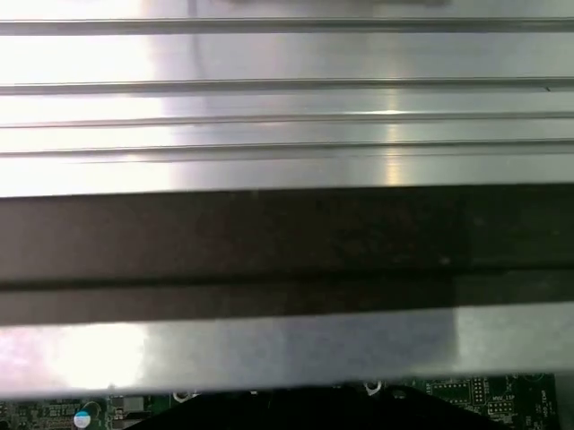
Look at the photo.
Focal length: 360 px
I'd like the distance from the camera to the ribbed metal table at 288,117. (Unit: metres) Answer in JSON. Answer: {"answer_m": 0.208}
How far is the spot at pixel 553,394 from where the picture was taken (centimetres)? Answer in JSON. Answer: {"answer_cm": 18.1}
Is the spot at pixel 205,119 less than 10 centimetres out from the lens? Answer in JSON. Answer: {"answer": false}
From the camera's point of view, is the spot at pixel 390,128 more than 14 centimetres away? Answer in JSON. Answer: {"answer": true}
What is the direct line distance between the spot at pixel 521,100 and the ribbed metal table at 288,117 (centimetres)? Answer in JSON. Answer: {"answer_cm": 14.3}
